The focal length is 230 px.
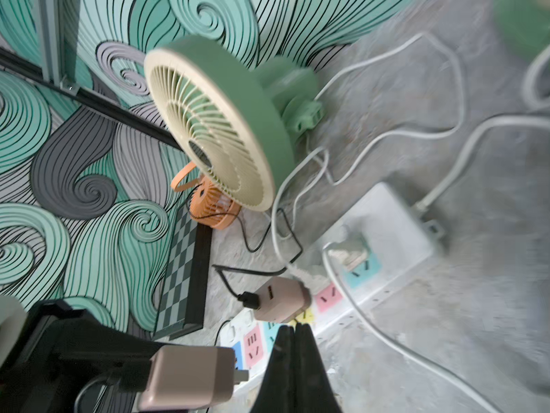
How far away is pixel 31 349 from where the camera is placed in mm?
150

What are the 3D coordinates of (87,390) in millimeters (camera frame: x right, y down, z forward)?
(-115, 106, 153)

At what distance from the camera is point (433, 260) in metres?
0.192

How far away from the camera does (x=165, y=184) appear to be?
0.779 meters

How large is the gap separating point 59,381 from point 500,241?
30.9 centimetres

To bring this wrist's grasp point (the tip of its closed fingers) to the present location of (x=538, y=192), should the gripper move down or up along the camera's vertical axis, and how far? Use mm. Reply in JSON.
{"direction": "up", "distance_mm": 59}

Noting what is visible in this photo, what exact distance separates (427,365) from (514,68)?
0.243 m

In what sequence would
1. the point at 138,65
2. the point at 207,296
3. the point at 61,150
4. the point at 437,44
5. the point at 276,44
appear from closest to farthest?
the point at 437,44
the point at 276,44
the point at 207,296
the point at 138,65
the point at 61,150

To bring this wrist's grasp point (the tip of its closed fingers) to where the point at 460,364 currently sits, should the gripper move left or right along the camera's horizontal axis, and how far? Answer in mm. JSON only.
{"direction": "right", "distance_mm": 128}

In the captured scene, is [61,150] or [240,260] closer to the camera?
[240,260]

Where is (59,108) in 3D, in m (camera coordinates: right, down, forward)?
(-0.557, -0.237, 0.635)

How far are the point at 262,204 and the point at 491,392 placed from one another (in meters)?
0.283

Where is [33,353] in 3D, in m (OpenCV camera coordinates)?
(-0.144, 0.082, 0.150)

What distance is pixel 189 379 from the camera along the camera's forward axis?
148 millimetres

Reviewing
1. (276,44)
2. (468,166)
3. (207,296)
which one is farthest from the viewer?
(207,296)

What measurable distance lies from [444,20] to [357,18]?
0.482 feet

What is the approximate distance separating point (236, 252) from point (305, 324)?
0.376m

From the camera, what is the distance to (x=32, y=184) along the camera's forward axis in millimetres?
587

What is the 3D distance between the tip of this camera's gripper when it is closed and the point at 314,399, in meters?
0.036

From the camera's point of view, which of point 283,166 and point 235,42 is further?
point 235,42

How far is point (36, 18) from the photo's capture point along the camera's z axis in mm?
449

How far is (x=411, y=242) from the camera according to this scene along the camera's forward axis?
186 mm

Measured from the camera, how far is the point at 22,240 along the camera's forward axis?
0.563 m

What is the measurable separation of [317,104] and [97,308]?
0.708 metres

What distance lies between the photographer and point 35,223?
0.579 meters

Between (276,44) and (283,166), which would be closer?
(283,166)

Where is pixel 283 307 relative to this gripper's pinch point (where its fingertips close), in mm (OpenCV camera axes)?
(2, 43, 134)
